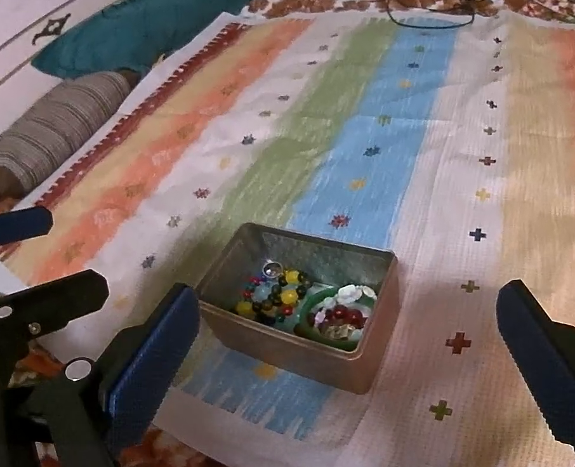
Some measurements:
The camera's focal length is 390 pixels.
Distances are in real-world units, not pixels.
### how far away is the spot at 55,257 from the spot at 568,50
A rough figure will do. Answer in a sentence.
The spot at 568,50 and the spot at 55,257 are 89 centimeters apart.

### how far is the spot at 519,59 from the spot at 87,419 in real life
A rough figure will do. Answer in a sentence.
The estimated distance from the spot at 519,59 to the spot at 87,419 is 69 centimeters.

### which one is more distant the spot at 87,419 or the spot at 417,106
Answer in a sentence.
Of the spot at 87,419 and the spot at 417,106, the more remote from the camera is the spot at 417,106.

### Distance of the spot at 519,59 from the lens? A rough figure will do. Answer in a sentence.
In camera coordinates, the spot at 519,59 has a depth of 51 centimeters.

